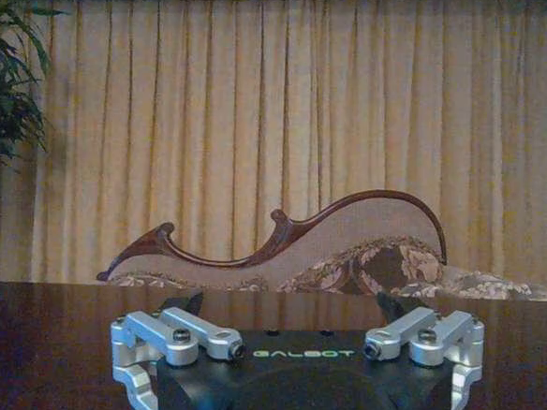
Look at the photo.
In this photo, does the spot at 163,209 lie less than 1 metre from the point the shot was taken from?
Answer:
nope
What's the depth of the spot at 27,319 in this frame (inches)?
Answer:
approx. 17.4 inches
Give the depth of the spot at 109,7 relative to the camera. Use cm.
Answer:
approx. 245.9 centimetres
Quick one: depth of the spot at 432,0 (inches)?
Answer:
approx. 93.4 inches
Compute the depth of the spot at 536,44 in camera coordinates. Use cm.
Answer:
approx. 232.8 centimetres
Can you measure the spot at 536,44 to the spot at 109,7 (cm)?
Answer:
approx. 278.0 centimetres
